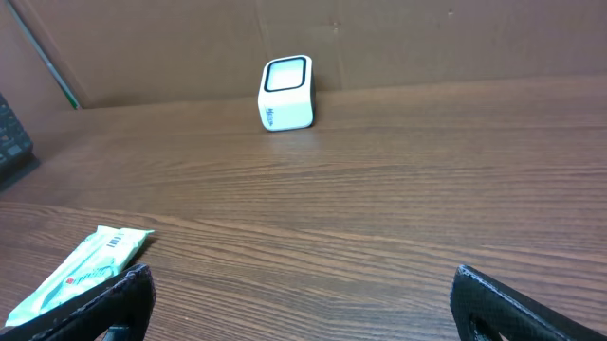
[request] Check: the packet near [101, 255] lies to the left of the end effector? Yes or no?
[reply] yes
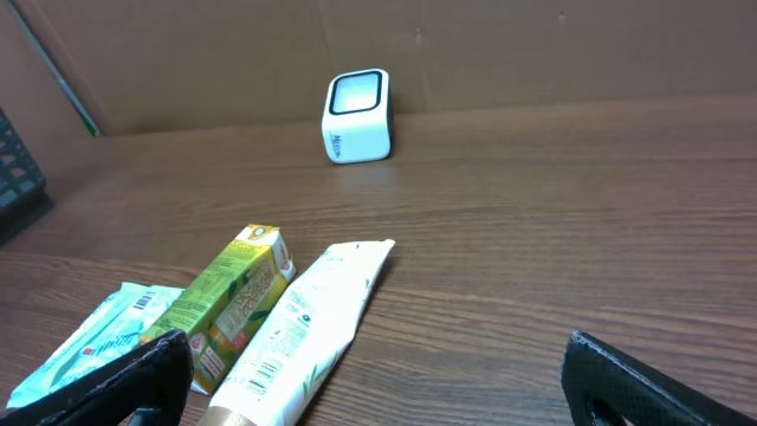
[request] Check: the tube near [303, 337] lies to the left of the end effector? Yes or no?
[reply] yes
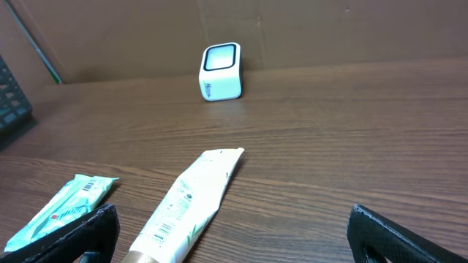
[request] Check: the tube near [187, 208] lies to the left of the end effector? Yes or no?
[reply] yes
